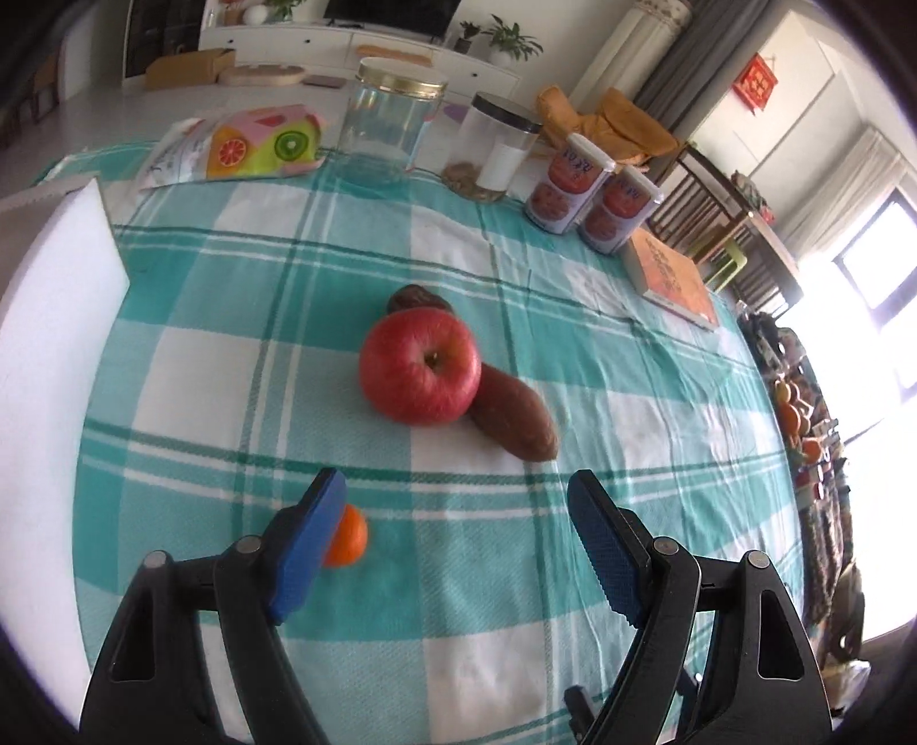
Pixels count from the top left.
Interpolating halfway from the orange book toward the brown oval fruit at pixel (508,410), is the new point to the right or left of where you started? Left
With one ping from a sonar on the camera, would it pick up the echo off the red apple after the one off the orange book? No
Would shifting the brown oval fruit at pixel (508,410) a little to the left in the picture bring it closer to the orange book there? No
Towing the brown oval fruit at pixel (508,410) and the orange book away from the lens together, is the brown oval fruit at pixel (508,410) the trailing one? Yes
